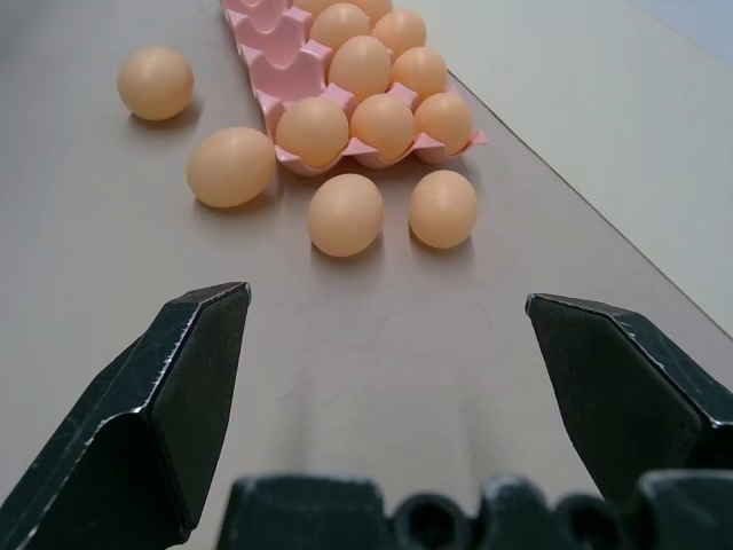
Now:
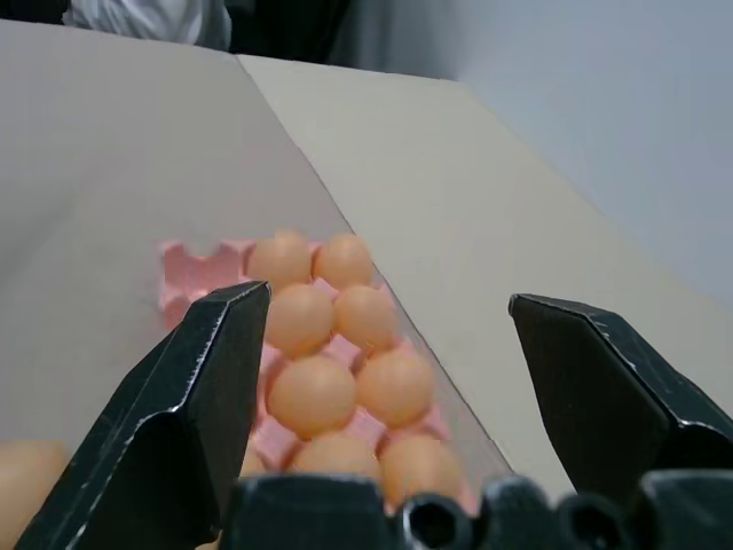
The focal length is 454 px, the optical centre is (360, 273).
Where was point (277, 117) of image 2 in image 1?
out of view
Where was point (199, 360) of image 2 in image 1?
on the gripper
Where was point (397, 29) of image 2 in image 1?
out of view
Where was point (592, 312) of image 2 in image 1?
on the gripper
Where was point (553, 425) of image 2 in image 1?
on the gripper
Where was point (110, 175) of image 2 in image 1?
out of view
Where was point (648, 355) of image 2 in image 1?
on the gripper
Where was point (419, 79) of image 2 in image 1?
out of view
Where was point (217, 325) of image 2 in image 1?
on the gripper
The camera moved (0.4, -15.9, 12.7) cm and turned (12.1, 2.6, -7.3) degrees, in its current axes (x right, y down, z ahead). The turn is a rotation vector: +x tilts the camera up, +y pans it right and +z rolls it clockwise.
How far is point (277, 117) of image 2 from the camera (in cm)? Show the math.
Same point in image 1: out of view, so can't triangulate
Estimated depth: about 52.5 cm
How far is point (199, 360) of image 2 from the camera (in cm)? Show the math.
Same point in image 1: it moves with the camera, so can't triangulate
Estimated depth: about 6.5 cm
